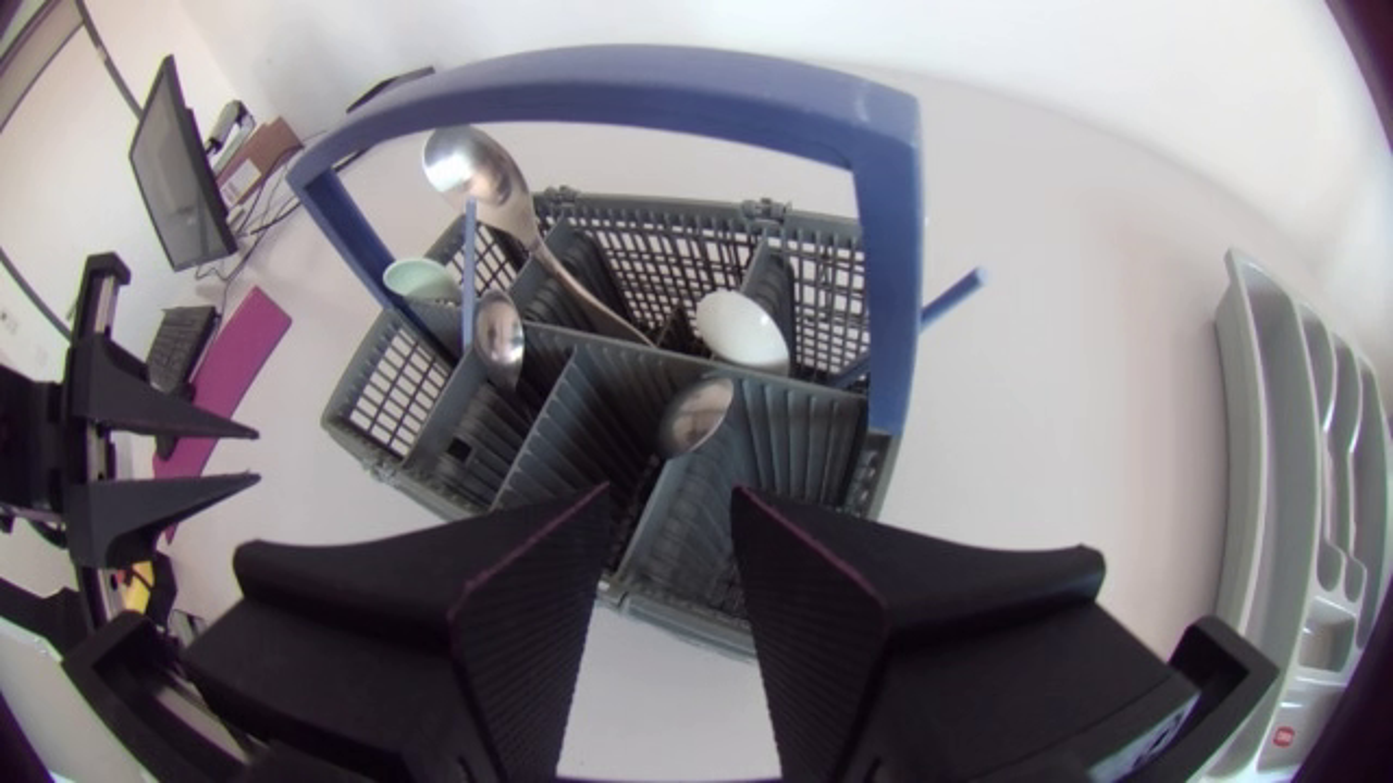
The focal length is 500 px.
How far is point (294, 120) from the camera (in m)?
1.332
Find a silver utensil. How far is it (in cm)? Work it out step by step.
Pixel: (693, 414)
Edge pixels: (659, 449), (730, 379)
Apparent size = √((730 - 659)² + (449 - 379)²) = 100 px
Actual size ≈ 3.0 cm
Distance from the camera = focal length × actual size / apparent size = 500 × 3.0 / 100 = 15.0 cm
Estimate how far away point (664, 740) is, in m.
0.185
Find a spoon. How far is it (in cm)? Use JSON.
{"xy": [501, 340], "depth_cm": 17.9}
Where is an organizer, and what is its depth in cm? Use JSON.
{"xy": [482, 446], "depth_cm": 18.7}
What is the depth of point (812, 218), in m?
0.175
